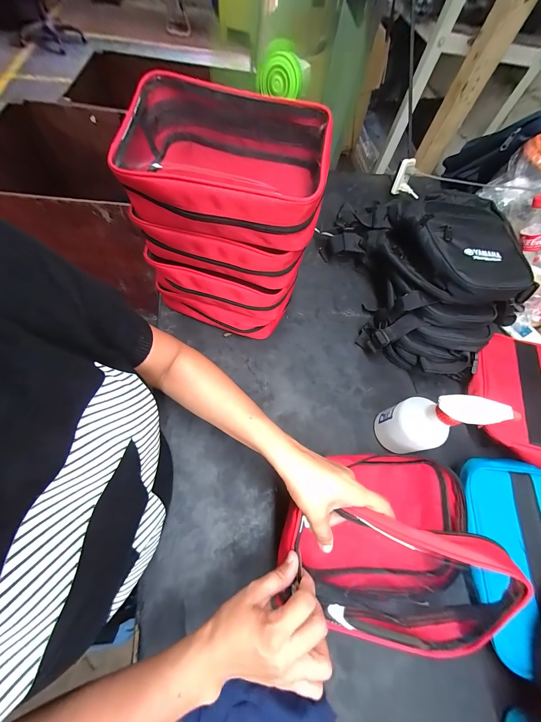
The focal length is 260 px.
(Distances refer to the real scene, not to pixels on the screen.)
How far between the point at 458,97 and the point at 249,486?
1.22 m

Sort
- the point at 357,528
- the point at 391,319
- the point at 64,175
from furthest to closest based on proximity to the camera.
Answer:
1. the point at 64,175
2. the point at 391,319
3. the point at 357,528

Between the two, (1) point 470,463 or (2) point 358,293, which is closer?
(1) point 470,463

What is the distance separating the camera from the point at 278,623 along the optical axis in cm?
23.3

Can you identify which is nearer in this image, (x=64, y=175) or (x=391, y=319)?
(x=391, y=319)

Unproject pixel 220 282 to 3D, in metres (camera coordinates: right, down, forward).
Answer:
(-0.079, -0.125, 0.406)

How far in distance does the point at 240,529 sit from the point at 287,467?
17.5 cm

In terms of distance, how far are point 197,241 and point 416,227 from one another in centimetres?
39.7

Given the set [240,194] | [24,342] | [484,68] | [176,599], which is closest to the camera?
[24,342]

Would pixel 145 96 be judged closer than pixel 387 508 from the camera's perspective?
No

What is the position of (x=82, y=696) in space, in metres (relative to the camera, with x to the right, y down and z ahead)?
(-0.170, 0.304, 0.233)

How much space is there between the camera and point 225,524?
0.38m

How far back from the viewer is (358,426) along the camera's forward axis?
1.533 feet

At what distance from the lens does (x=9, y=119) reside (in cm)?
111.6

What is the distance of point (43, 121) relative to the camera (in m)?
1.12

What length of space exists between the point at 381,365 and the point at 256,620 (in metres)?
0.45

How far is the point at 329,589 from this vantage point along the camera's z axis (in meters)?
0.34

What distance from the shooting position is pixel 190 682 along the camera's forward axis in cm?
23.3

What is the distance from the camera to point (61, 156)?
3.963 feet

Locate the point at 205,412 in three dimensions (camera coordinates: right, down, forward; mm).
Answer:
(-84, 66, 331)

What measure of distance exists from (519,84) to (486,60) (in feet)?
1.35

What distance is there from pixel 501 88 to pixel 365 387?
4.473 feet

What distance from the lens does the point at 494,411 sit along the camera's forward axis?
30.8cm
